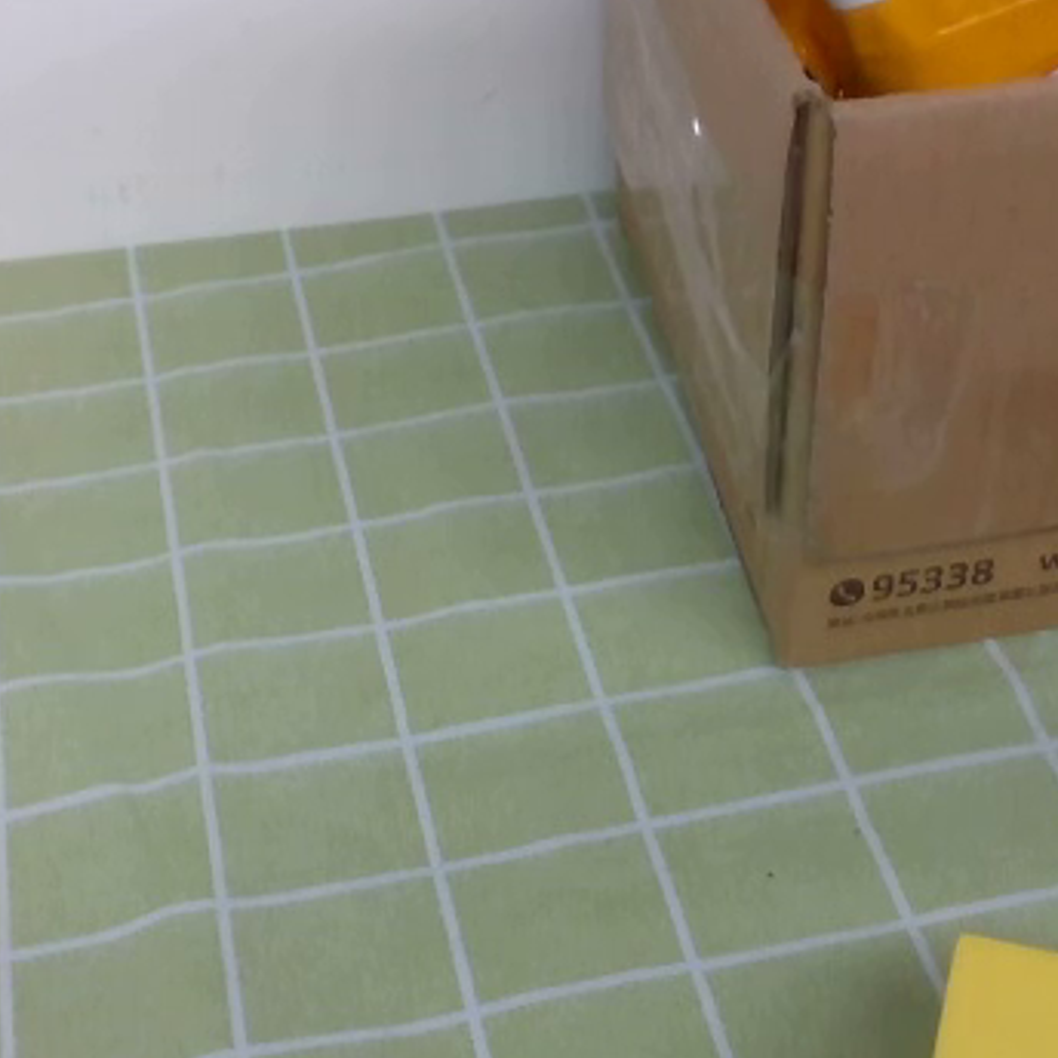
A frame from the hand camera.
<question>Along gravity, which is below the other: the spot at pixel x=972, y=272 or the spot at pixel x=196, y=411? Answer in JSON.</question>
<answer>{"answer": "spot at pixel x=196, y=411"}</answer>
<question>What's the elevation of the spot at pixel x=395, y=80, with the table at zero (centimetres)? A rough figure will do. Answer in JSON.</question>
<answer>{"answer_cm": 5}</answer>
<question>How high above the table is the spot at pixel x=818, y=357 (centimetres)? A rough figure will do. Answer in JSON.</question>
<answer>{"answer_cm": 11}</answer>
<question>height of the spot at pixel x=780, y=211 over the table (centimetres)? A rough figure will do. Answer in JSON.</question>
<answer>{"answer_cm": 14}</answer>
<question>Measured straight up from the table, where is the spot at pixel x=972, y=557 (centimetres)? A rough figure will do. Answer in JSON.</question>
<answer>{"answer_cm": 4}</answer>
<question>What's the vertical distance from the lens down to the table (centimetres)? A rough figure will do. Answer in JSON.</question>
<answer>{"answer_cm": 34}</answer>
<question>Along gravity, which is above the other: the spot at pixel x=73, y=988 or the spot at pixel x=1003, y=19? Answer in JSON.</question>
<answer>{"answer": "spot at pixel x=1003, y=19"}</answer>
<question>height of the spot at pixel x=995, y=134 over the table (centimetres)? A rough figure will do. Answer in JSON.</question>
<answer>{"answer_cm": 16}</answer>
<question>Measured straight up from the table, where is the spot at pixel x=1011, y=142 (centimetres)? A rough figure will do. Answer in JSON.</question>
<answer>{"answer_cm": 15}</answer>
